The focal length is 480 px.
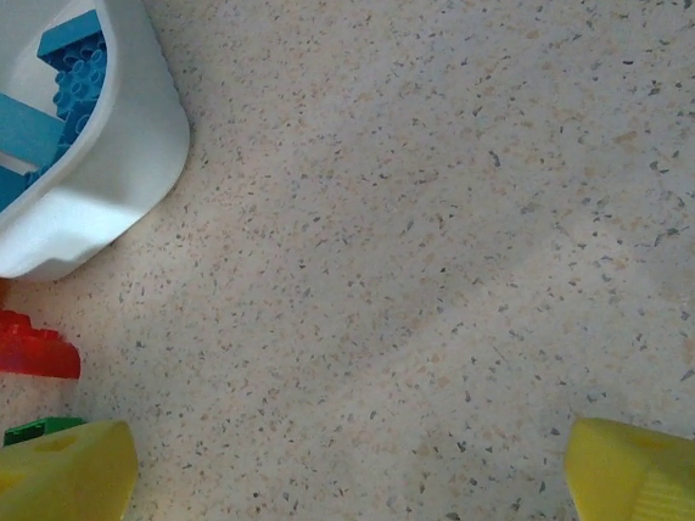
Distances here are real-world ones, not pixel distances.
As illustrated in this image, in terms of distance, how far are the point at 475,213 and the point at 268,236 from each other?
96 mm

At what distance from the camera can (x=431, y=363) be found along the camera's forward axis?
0.177 m

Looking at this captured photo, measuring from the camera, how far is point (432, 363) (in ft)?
0.581

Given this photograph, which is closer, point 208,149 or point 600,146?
point 600,146

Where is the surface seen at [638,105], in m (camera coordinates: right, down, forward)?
(0.105, -0.056, 0.173)

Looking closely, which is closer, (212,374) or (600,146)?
(600,146)

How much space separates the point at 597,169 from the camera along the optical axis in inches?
6.79

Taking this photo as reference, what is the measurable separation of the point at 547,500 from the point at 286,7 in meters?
0.266

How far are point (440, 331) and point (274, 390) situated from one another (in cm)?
7.5

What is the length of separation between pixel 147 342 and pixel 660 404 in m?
0.218

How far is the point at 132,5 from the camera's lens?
26.3 cm

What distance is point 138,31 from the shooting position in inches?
9.68

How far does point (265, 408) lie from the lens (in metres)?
0.200

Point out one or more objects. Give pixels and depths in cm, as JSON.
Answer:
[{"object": "white tray", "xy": [133, 153], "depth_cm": 22.3}]

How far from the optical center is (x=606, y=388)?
152mm

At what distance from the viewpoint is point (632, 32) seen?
0.596ft

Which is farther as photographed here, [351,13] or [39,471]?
[351,13]

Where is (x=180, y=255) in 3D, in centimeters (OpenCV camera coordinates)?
(-8.7, -0.3, 24.6)
